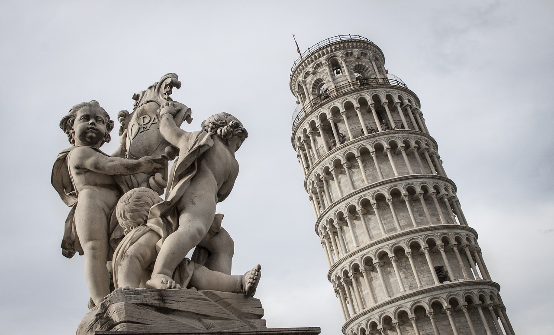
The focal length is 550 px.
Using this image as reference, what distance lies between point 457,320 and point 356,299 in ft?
18.3

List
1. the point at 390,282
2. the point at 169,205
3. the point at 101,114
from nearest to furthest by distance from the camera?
the point at 169,205 < the point at 101,114 < the point at 390,282

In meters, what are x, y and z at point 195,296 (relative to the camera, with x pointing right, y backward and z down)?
(-0.43, -2.93, 0.69)

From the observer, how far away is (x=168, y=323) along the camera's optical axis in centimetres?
273

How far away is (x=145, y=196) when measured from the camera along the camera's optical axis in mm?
3371

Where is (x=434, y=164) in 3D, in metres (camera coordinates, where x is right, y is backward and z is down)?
(10.16, -35.25, -0.22)

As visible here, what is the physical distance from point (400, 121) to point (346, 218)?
7.88 m

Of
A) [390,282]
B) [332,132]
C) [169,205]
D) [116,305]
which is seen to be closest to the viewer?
[116,305]

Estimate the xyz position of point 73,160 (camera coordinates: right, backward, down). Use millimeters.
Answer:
(-1334, -3586, -48)

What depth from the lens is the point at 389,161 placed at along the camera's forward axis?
33.6m

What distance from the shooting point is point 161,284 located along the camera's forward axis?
2936 millimetres

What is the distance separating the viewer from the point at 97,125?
3799 mm

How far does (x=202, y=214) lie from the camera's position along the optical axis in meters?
3.31

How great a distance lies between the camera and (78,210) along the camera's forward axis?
3.45 meters

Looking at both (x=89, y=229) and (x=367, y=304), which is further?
(x=367, y=304)

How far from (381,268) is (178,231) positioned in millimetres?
28478

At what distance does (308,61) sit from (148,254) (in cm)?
3647

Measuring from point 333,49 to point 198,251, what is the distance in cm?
3612

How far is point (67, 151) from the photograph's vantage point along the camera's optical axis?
373 centimetres

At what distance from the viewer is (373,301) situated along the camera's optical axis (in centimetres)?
3000

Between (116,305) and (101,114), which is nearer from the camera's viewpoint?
(116,305)

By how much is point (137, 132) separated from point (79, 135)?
1.42 ft

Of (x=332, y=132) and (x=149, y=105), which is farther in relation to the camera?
(x=332, y=132)
